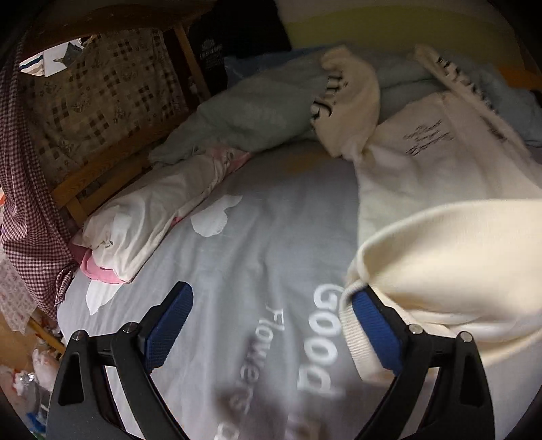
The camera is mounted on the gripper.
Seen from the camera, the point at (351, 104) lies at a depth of 396 mm.
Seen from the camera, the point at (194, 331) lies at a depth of 185 mm.
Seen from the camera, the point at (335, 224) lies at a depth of 259 mm.
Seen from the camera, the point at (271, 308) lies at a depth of 186 mm.
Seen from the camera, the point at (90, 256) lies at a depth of 407 mm.
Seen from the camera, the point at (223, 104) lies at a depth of 615 mm.
